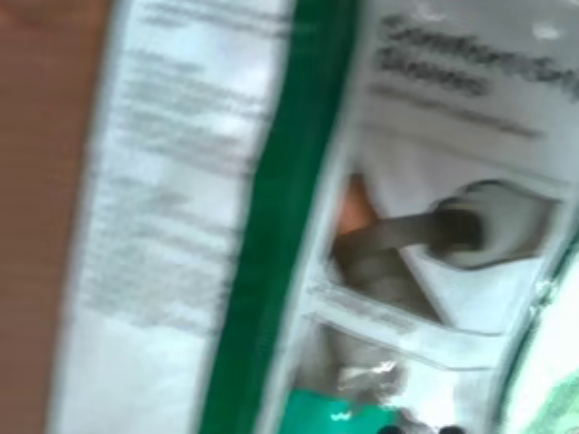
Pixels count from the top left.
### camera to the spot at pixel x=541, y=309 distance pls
~0.138 metres

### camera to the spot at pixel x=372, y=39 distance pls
~0.143 metres

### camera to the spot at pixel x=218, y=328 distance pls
~0.168 metres

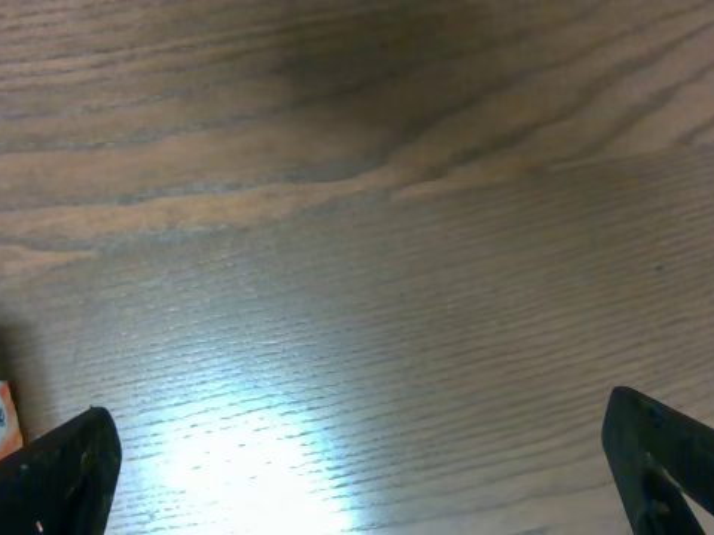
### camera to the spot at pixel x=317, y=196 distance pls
~0.226 metres

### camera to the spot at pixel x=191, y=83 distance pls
~0.216 metres

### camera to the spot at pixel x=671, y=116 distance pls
~0.241 metres

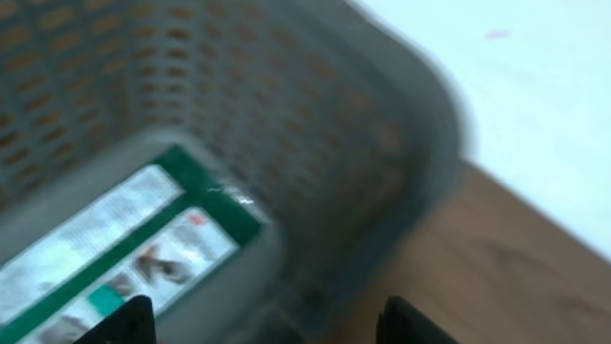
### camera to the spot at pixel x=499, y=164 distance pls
~0.595 metres

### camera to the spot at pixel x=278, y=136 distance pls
~0.364 metres

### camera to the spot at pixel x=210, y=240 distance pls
~0.428 metres

